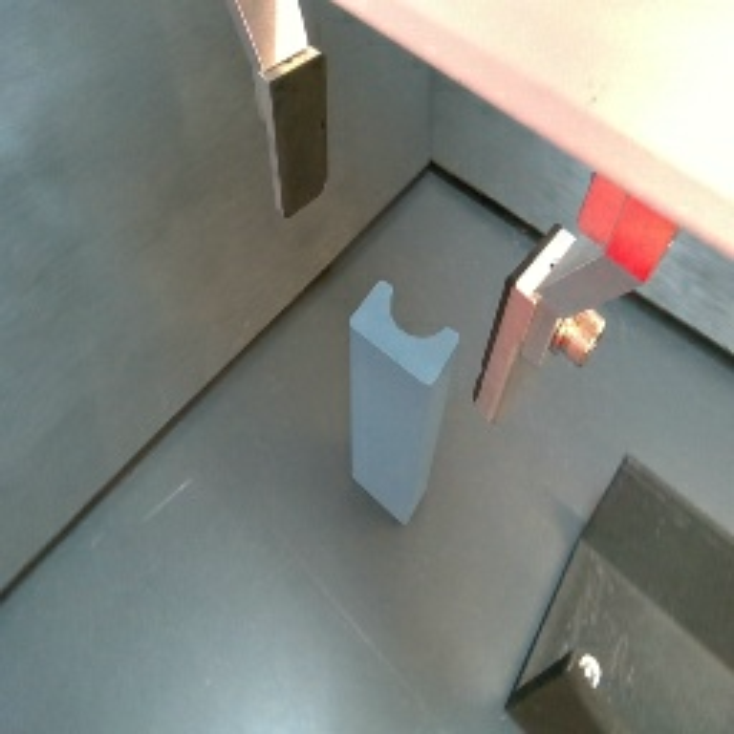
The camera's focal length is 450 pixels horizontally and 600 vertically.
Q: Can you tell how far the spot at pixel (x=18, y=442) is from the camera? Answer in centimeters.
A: 22.4 cm.
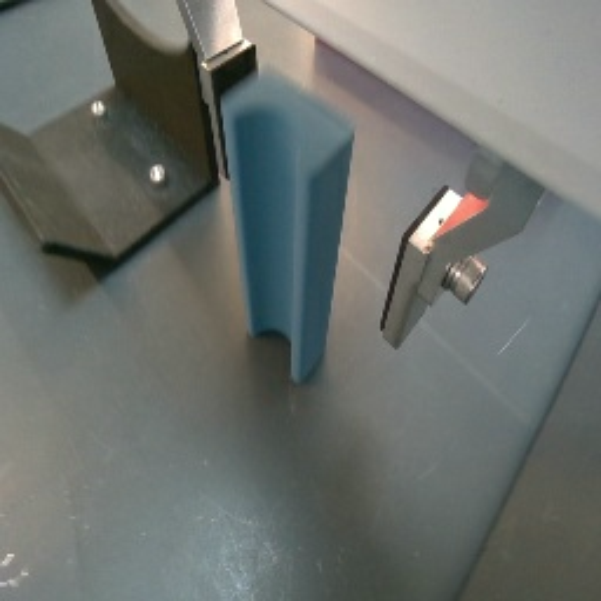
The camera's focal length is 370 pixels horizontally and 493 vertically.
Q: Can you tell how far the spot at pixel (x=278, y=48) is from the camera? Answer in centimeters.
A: 32.8 cm.
